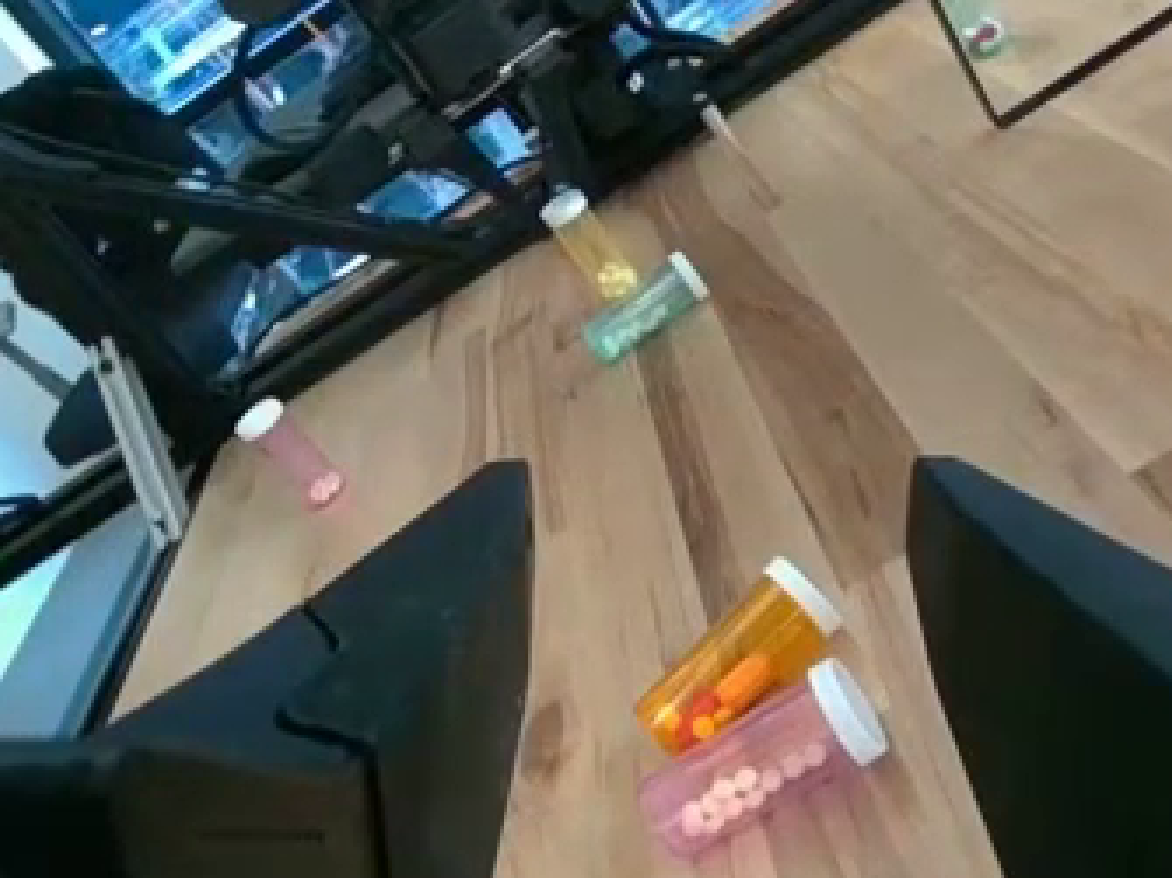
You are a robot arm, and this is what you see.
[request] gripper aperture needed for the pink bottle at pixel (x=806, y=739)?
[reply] 2.5 centimeters
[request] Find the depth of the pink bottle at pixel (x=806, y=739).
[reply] 30.3 centimeters
